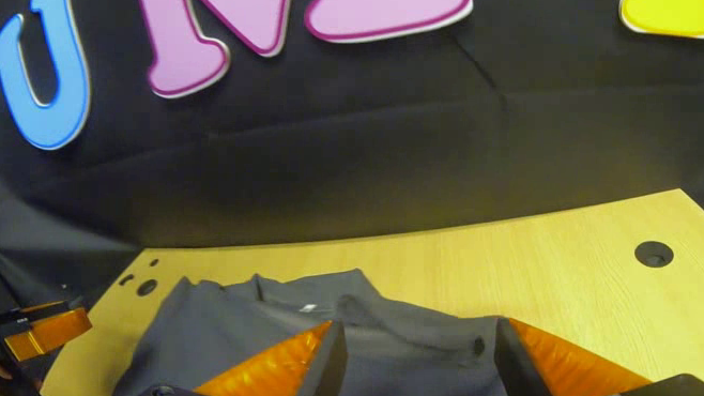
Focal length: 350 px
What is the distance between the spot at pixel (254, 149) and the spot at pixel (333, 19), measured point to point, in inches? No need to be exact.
8
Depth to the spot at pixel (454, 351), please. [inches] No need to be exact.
12
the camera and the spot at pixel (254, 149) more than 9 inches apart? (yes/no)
Yes
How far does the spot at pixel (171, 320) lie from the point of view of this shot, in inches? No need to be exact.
18
